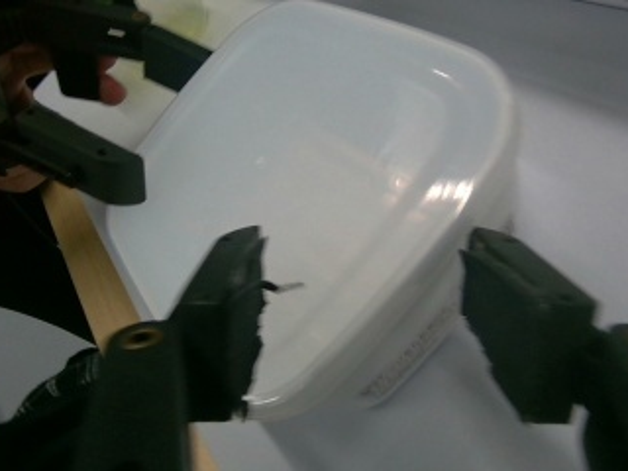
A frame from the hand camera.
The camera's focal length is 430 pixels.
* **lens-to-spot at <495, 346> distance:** 7.6 cm
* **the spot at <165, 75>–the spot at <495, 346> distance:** 18.5 cm
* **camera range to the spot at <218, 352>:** 7.1 cm
